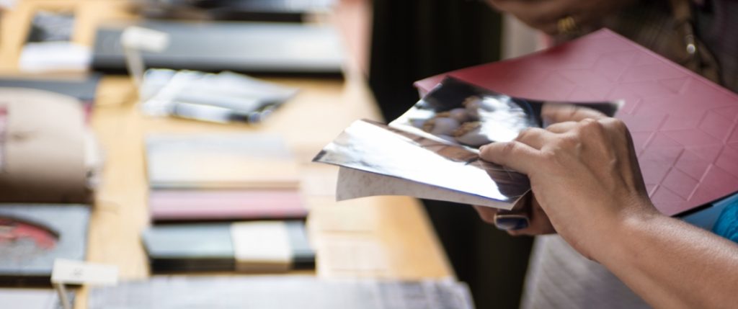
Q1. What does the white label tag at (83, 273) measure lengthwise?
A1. 0.06 m.

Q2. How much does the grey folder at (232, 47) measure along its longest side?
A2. 0.35 m.

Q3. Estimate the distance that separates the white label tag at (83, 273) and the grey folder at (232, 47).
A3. 0.73 m.

